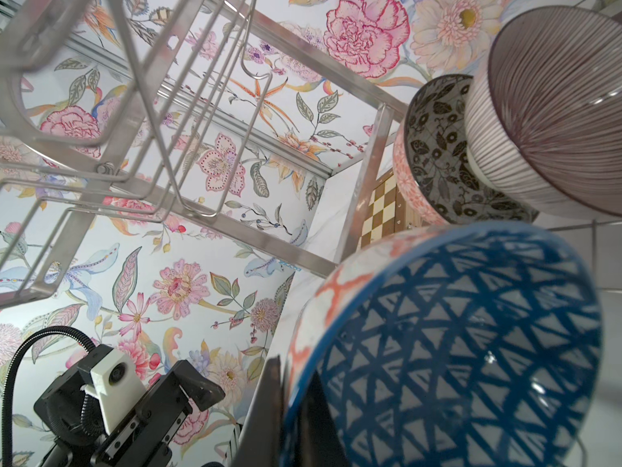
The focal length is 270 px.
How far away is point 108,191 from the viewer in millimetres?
156

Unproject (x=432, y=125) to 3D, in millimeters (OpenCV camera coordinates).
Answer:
(104, -89, 244)

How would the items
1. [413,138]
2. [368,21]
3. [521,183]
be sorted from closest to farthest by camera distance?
[521,183] → [413,138] → [368,21]

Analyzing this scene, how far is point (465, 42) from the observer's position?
1.225 feet

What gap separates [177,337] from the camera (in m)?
0.735

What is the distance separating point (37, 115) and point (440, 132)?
3.000 ft

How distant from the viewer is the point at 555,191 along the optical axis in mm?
134

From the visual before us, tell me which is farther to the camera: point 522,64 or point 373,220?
point 373,220

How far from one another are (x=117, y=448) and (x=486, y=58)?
0.452 metres

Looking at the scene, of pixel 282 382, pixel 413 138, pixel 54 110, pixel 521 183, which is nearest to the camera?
pixel 282 382

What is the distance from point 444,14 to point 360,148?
35.9 cm

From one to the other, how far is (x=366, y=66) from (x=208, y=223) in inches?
16.54

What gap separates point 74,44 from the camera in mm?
636

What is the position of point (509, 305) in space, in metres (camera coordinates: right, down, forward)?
(0.078, 0.026, 0.119)

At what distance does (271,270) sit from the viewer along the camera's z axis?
32.92 inches

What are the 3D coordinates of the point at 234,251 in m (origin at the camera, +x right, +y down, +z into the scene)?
(-0.233, 0.049, 0.796)

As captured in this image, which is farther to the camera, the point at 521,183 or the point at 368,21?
the point at 368,21

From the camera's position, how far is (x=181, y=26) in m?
0.184

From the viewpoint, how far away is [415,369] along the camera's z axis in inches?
5.22

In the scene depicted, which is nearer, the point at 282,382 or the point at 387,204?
the point at 282,382

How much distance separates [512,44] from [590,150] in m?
0.080

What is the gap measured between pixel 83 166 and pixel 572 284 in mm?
240

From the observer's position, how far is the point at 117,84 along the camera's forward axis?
684mm
